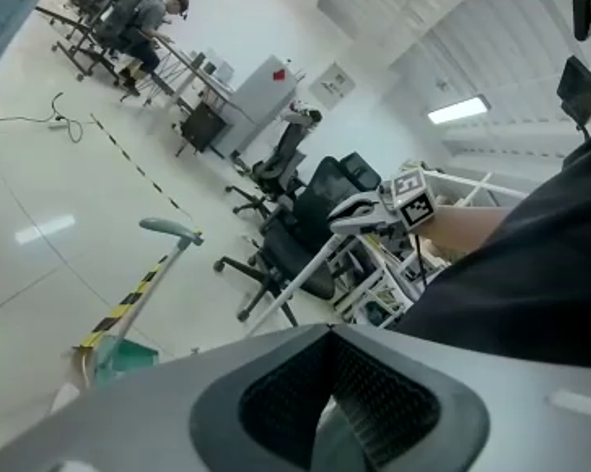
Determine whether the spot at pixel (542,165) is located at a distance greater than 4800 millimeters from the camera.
nope

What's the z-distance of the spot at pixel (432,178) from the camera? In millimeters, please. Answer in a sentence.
The z-distance from the camera to the spot at pixel (432,178) is 2881 millimeters.

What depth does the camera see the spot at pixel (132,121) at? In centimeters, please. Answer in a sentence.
The camera is separated from the spot at pixel (132,121) by 200.4 centimeters.

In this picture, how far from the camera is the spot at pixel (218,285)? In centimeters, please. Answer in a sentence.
The camera sees the spot at pixel (218,285) at a depth of 146.3 centimeters.

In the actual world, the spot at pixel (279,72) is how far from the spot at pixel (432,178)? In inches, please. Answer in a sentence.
In the real scene, the spot at pixel (279,72) and the spot at pixel (432,178) are separated by 100.1 inches, point to point.

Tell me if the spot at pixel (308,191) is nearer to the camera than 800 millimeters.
nope

